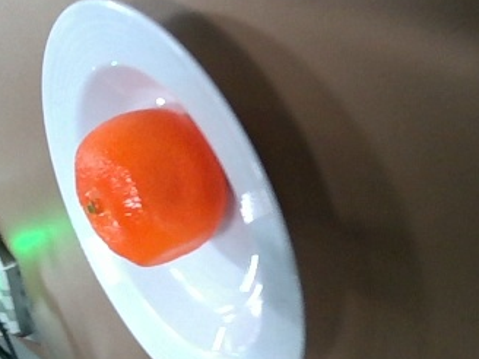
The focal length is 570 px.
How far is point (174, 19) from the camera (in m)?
0.265
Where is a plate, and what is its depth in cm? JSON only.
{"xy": [215, 314], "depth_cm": 30.3}
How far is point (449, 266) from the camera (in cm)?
19.6
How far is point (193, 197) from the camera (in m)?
0.245
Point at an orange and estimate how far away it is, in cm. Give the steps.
Location: (152, 191)
Endpoints: (117, 117), (184, 253)
Apparent size = sqrt((184 - 117)^2 + (253 - 117)^2) = 152 px
Actual size: about 6.8 cm
Distance = focal length * actual size / apparent size = 570 * 6.8 / 152 = 25.5 cm
